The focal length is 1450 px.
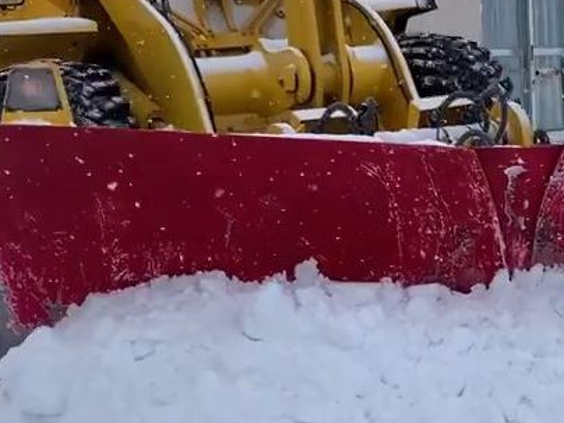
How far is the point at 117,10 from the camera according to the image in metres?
5.83

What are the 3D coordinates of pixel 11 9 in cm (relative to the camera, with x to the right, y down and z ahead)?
(-108, -82, 604)

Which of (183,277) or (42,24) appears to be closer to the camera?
(183,277)

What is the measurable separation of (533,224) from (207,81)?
161cm

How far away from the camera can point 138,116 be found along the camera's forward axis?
5.64m

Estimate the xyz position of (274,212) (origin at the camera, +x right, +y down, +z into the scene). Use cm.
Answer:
(-2, 0, 470)

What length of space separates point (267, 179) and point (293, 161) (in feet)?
0.34

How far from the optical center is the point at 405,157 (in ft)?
15.0

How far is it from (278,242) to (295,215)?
4.2 inches

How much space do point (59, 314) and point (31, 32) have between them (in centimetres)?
137

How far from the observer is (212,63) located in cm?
579

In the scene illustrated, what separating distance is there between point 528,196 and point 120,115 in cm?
158

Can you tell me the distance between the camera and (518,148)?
15.5 ft

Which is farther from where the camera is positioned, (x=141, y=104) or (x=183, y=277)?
(x=141, y=104)

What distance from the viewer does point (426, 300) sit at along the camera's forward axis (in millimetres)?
4536

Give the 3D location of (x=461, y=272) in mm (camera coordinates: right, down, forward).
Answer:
(584, 201, 4689)

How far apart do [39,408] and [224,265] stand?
742 mm

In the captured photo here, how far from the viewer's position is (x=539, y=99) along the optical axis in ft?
41.6

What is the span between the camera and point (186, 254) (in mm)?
4793

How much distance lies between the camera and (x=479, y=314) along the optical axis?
4.48 meters
